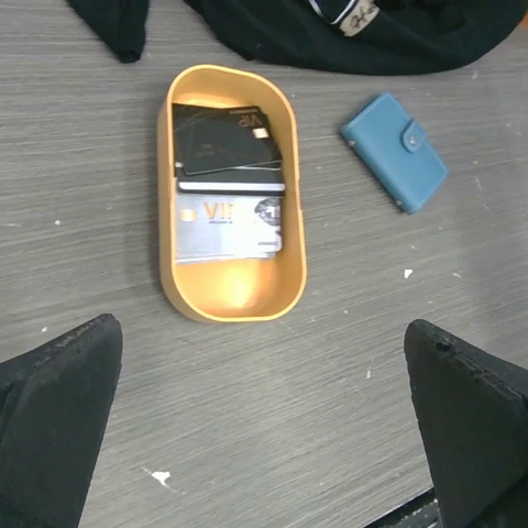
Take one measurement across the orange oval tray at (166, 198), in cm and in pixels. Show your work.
True size ≈ 19.0 cm
Edge pixels: (228, 68), (234, 321)
Size in the image = √((234 - 228)² + (321 - 68)²) = 253 px
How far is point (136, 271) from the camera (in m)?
0.342
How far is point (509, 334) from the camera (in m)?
0.499
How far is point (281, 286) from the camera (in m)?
0.371
